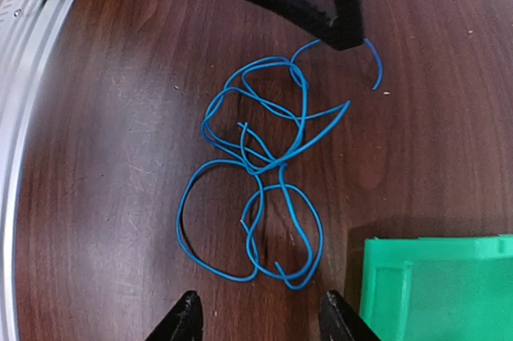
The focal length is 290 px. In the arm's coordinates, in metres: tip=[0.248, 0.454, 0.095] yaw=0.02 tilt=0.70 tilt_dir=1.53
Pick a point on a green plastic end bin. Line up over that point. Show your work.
Green plastic end bin: at (443, 298)
Going straight down, the gripper lands at: (254, 277)
Error right in the image ≈ 0.139 m
Error up in the image ≈ -0.033 m
Image right, in the arm's axes = (cos(yaw), sin(yaw)) = (cos(0.02), sin(0.02)) = (1.000, 0.020)
Image up, in the arm's axes = (-sin(yaw), cos(yaw)) = (-0.020, 1.000)
Move = error right × image right + error up × image up = 0.139 × (1.000, 0.020) + (-0.033) × (-0.020, 1.000) = (0.140, -0.030) m
Goal = tip + move = (0.248, 0.454) + (0.140, -0.030) = (0.388, 0.424) m
Distance to move = √(0.140² + (-0.030)²) = 0.143 m
Lined up already (within 0.02 m)? 0.143 ≥ 0.02, so no
